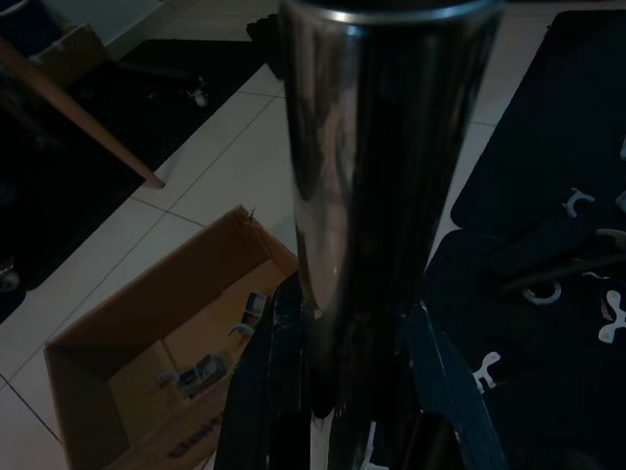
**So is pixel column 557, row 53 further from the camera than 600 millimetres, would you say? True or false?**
true

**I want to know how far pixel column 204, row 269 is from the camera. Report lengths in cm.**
77.8 centimetres

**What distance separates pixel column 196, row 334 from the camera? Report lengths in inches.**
30.9 inches

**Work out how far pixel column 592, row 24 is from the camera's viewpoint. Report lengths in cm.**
101.1 centimetres

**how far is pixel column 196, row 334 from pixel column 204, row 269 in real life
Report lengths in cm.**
12.5 centimetres

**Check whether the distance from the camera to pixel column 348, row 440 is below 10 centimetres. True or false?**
true

